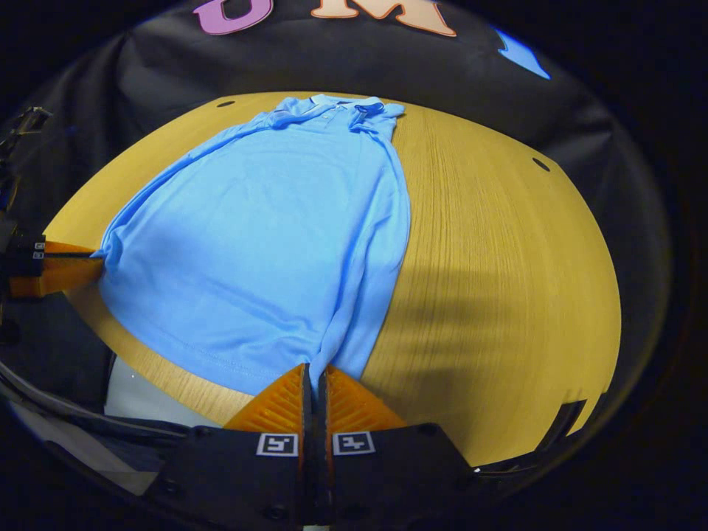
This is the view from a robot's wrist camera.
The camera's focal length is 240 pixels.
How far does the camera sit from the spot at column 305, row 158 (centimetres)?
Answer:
Its depth is about 25.6 centimetres.
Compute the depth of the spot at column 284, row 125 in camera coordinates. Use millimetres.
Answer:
It's roughly 317 millimetres from the lens.
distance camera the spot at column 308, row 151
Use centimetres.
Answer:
Maybe 26.8 centimetres.
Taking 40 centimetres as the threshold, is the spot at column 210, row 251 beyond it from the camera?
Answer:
Nope.
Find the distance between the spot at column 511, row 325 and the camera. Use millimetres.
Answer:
The spot at column 511, row 325 sits about 160 millimetres away.
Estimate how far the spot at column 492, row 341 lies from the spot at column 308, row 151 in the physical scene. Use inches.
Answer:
About 12.0 inches.
